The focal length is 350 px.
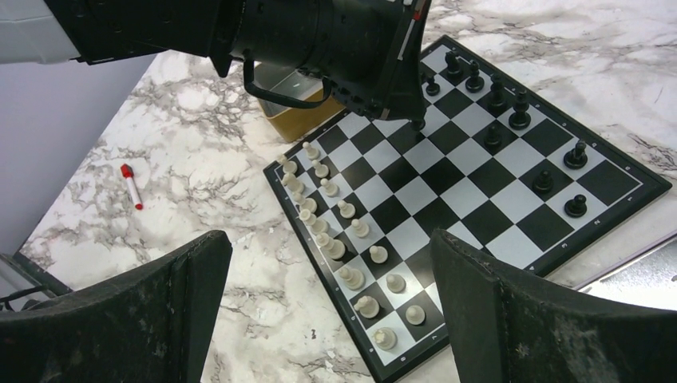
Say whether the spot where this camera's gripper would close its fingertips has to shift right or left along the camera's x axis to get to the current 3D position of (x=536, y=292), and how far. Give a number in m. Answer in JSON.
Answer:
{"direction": "right", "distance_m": 0.050}

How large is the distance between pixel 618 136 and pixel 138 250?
580mm

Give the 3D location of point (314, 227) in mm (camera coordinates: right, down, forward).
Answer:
(-27, 34, 351)

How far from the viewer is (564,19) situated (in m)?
0.389

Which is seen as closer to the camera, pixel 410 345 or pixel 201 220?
pixel 410 345

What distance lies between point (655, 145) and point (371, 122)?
10.41 inches

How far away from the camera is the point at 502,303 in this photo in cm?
8.2

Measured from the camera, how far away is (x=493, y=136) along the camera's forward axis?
1.092 ft

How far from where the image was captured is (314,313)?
1.140 feet

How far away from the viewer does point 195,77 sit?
0.628m

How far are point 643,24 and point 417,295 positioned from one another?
1.185 ft

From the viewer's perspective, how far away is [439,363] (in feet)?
0.941

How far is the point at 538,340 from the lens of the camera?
0.067 metres

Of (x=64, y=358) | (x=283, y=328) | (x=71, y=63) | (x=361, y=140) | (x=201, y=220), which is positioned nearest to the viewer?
(x=64, y=358)

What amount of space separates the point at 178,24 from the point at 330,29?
0.092m

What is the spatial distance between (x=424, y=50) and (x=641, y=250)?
0.302 m

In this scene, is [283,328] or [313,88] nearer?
[283,328]

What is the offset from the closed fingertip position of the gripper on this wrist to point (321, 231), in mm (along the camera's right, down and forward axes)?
(-14, 20, 208)

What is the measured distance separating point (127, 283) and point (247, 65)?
187 mm

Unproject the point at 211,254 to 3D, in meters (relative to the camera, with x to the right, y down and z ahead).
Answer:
(-0.048, 0.022, 0.128)

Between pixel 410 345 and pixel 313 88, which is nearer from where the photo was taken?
pixel 410 345

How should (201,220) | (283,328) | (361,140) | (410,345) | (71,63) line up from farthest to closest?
(71,63) > (201,220) > (361,140) > (283,328) > (410,345)

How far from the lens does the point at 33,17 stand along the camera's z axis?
0.158m

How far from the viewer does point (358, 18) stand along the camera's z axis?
9.26 inches

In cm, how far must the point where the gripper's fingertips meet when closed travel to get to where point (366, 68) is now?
15.8

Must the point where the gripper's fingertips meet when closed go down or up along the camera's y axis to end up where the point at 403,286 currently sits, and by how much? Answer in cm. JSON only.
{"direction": "down", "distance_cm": 6.4}

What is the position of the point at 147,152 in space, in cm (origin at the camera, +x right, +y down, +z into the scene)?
(-32.5, -6.9, 58.0)
